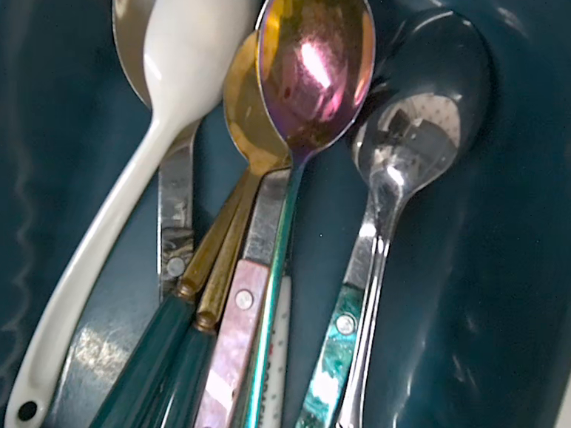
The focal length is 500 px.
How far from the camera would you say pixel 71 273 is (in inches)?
7.11

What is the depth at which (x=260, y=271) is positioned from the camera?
0.176 meters

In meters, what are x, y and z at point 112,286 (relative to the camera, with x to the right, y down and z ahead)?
(-0.064, 0.025, 0.187)

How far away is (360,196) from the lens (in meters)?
0.185

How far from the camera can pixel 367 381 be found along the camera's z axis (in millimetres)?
188

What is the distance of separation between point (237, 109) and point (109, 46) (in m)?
0.051

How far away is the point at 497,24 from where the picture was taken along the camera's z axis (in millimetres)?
163

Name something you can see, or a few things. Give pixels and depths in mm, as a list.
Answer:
- white spoon [189,26]: 156 mm
- iridescent spoon [317,58]: 157 mm

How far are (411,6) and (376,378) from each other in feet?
0.421

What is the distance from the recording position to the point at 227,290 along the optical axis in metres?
0.178

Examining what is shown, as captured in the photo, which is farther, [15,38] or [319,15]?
[319,15]

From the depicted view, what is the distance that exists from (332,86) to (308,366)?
0.317 ft

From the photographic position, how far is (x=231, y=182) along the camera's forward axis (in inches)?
7.30

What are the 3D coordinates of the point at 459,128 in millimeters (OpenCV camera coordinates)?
(59, -28, 168)

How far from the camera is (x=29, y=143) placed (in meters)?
0.149

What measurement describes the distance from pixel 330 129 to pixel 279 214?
33mm

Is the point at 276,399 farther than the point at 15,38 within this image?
Yes

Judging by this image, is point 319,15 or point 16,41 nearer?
point 16,41
